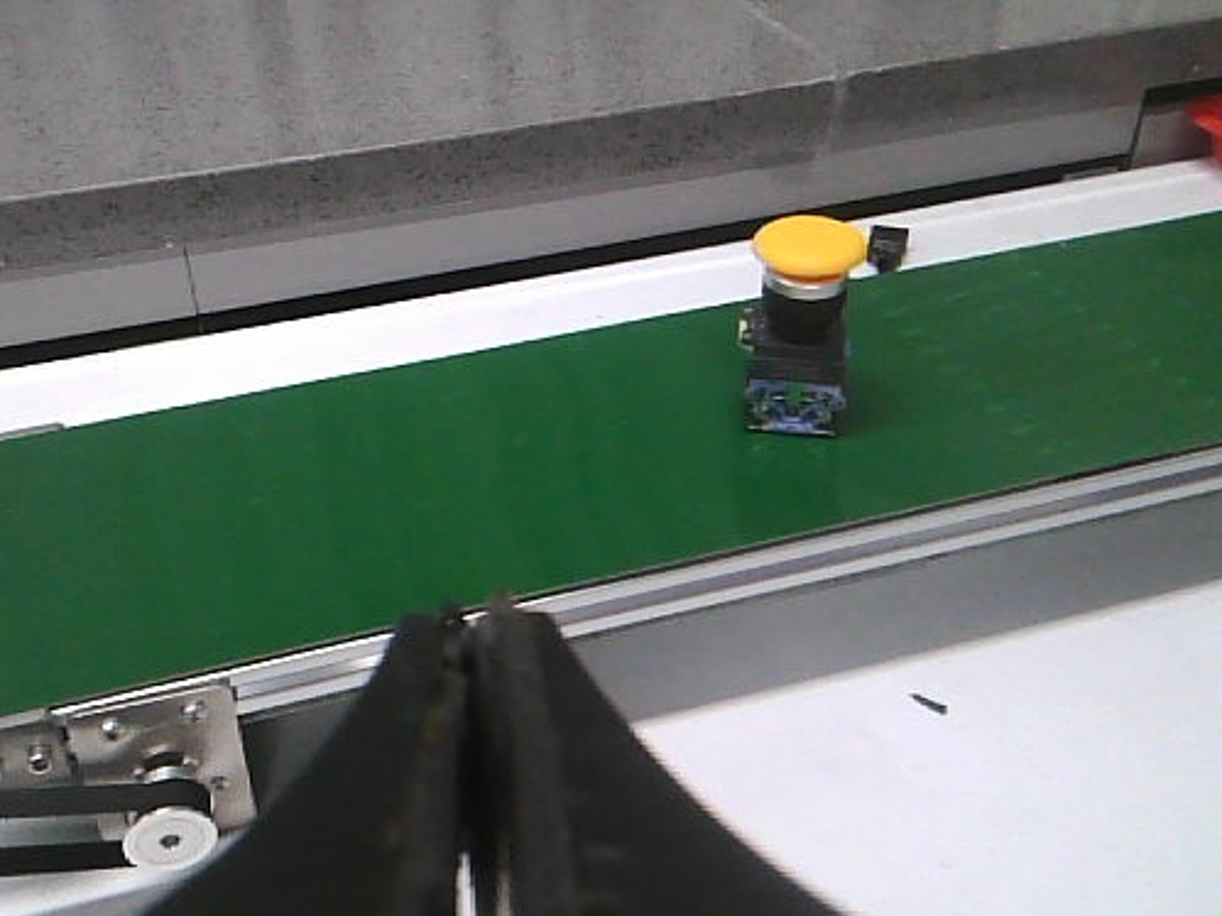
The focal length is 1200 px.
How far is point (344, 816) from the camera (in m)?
0.08
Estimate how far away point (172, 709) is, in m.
0.37
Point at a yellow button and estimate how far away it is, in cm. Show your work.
Position in the image: (804, 248)
Endpoints: (755, 248), (865, 248)
Size in the image = 865 - 755 = 110 px
Real size ≈ 3.8 cm
Depth = focal length · real size / size in the image = 1200 · 3.8 / 110 = 41.5 cm
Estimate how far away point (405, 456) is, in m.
0.45
